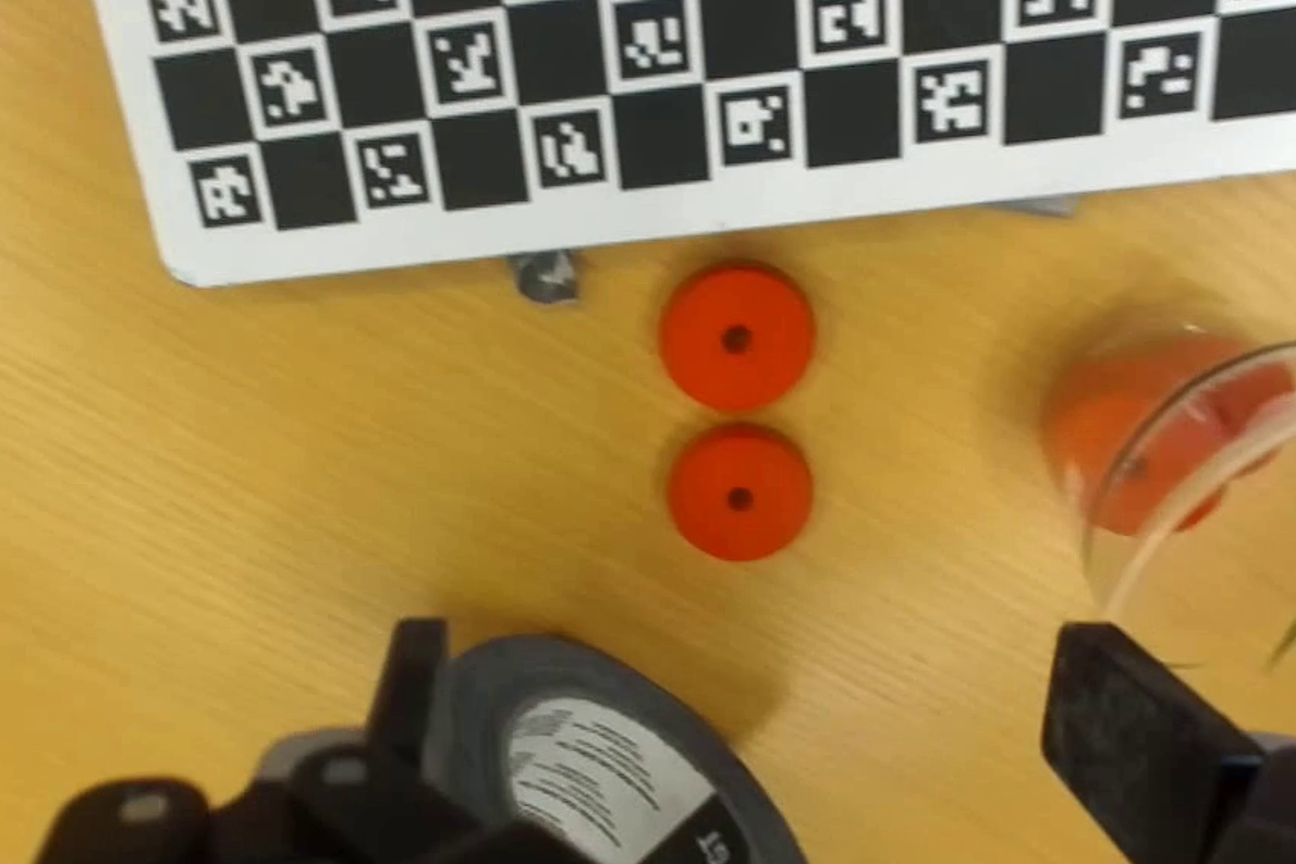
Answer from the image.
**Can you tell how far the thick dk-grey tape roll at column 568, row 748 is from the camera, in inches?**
12.2

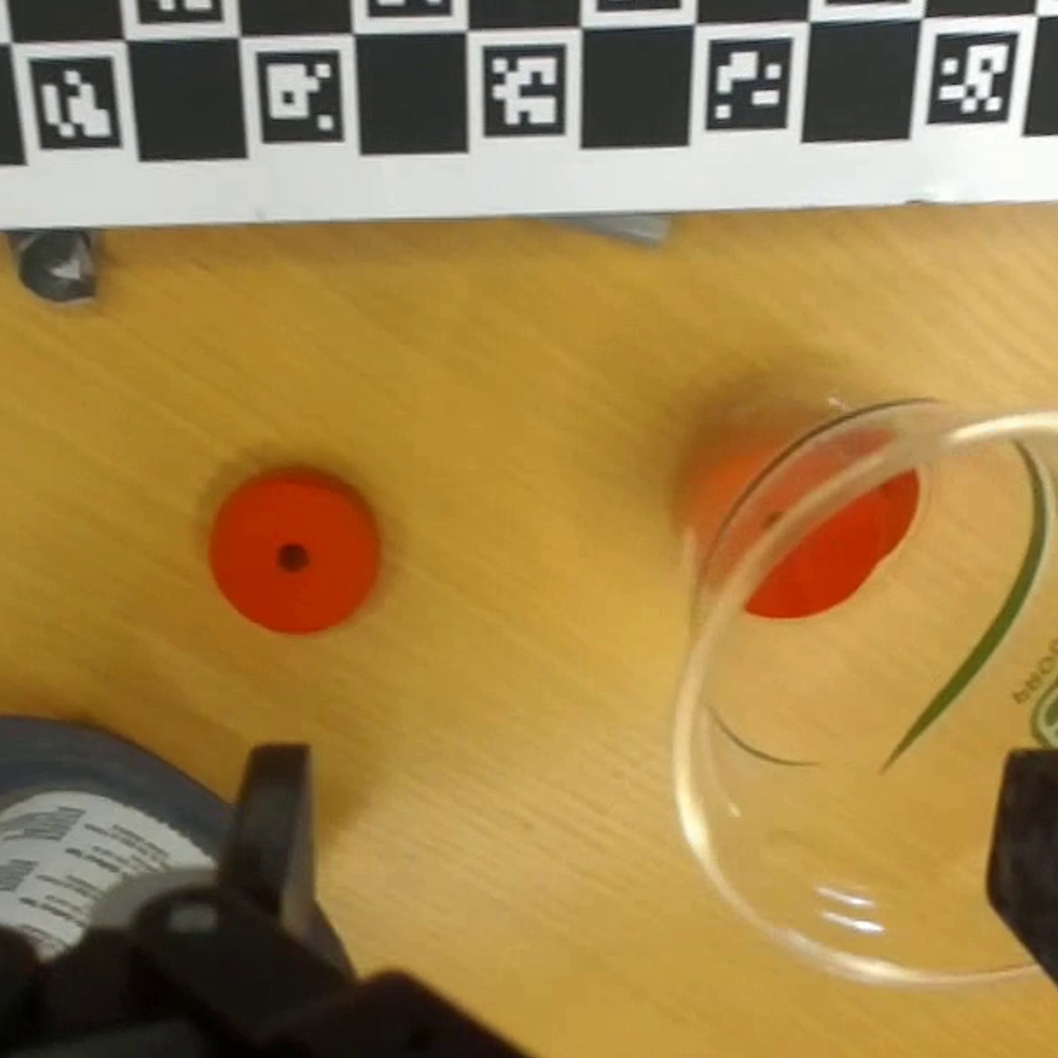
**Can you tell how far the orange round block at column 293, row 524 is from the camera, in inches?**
10.7

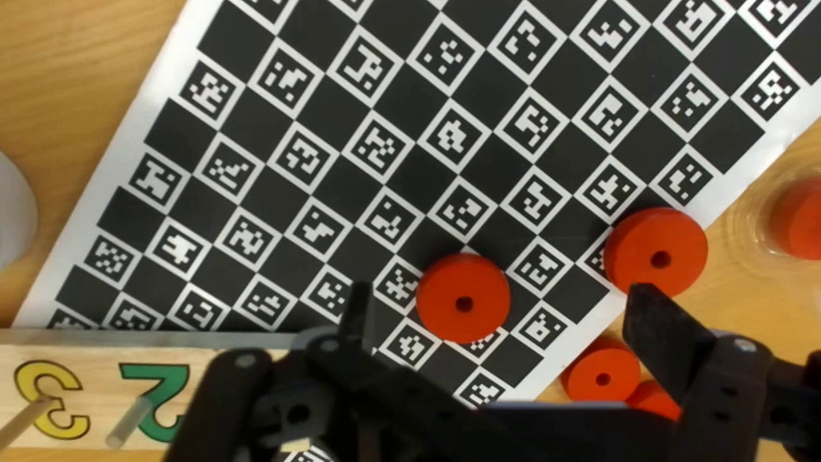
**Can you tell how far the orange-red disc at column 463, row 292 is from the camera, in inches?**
7.1

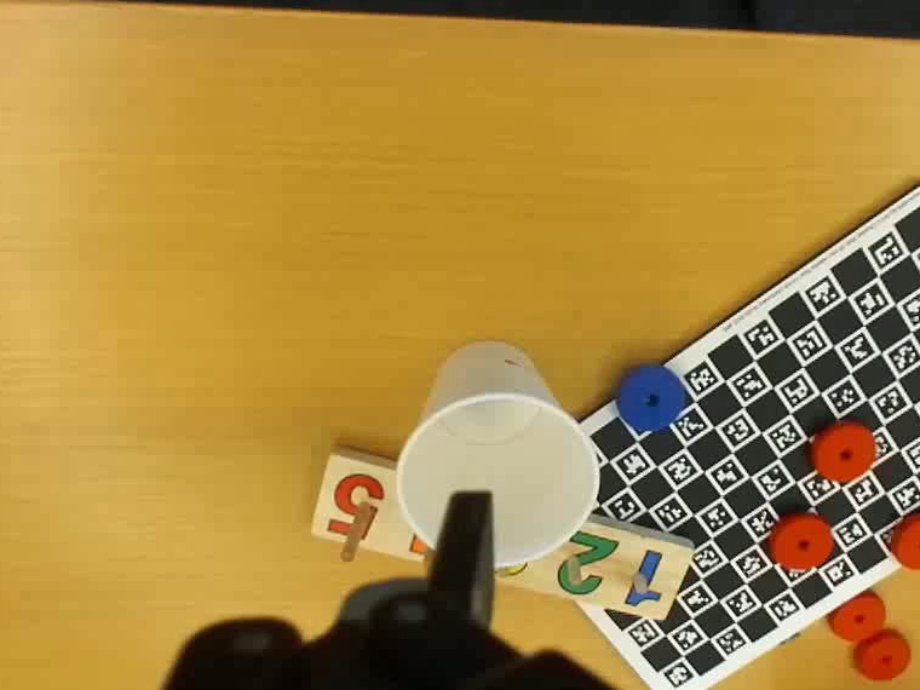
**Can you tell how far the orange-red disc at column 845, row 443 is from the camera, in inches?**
20.0

